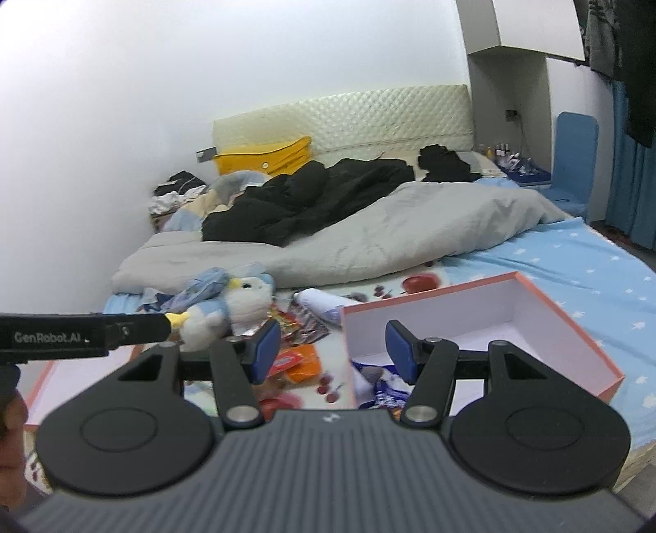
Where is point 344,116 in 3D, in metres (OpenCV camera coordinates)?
(0.077, -0.915, 1.880)

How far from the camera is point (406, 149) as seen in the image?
193.7 cm

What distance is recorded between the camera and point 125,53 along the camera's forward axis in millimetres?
1350

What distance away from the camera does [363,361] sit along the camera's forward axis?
52.9 centimetres

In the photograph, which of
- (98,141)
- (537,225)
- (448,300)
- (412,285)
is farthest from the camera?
(98,141)

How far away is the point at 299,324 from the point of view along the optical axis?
0.598 m

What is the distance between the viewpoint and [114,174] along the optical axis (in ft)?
4.646

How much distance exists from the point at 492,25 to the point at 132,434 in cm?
205.5

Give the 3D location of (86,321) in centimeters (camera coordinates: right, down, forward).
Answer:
(-12.4, 3.4, 11.3)

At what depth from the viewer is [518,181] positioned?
160.5 centimetres

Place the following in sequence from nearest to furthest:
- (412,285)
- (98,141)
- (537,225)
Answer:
(412,285) → (537,225) → (98,141)

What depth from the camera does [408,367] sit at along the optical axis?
0.093 m

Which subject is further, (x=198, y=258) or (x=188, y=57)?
(x=188, y=57)

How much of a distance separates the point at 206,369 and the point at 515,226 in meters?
0.933

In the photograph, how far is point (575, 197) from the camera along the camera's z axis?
1.397 m

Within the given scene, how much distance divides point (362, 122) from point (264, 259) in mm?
1467

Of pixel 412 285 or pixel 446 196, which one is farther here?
pixel 446 196

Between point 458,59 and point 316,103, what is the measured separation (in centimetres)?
109.2

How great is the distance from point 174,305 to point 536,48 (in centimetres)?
217.1

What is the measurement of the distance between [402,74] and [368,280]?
172.8cm

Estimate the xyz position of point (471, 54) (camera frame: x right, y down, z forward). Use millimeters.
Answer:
(959, -1384, 1617)

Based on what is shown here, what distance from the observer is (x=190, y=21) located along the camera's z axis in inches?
62.92

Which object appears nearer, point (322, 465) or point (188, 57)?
point (322, 465)
